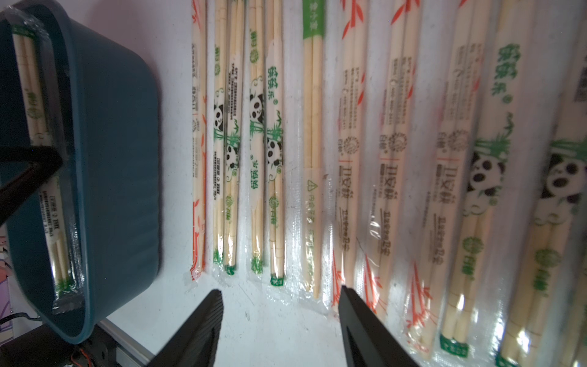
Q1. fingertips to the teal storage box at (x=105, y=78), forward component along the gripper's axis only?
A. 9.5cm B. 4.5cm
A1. A.

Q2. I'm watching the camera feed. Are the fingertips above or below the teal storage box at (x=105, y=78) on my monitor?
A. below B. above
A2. A.

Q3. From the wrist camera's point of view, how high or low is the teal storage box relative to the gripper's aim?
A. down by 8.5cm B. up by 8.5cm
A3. B.

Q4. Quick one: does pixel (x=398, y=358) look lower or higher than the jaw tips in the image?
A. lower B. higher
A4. A.

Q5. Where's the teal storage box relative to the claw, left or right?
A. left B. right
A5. A.

